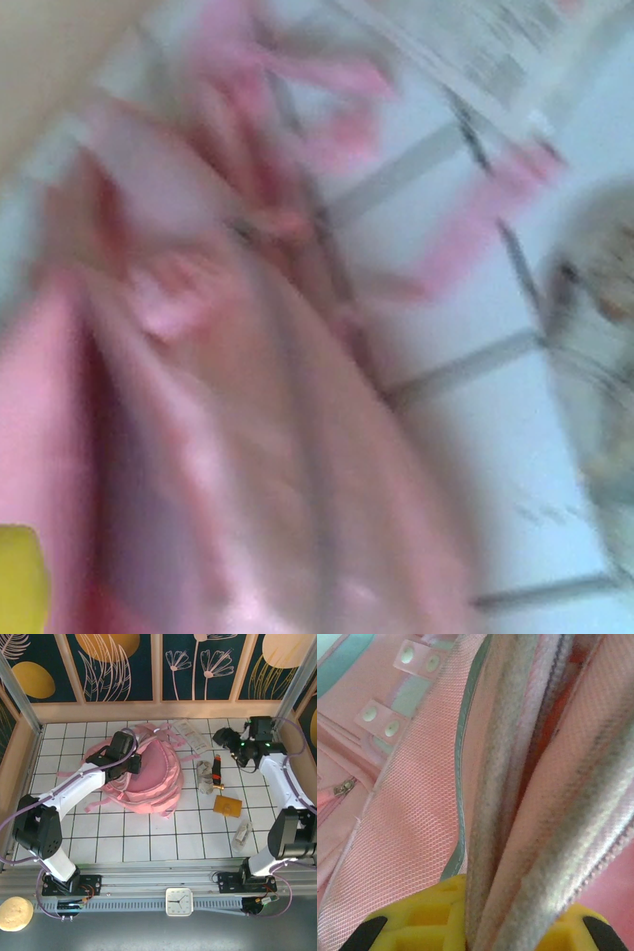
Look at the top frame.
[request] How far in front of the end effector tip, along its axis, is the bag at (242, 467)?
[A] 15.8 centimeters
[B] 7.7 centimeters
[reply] A
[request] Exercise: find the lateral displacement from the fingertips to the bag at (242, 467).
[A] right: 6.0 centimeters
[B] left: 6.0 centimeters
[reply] B
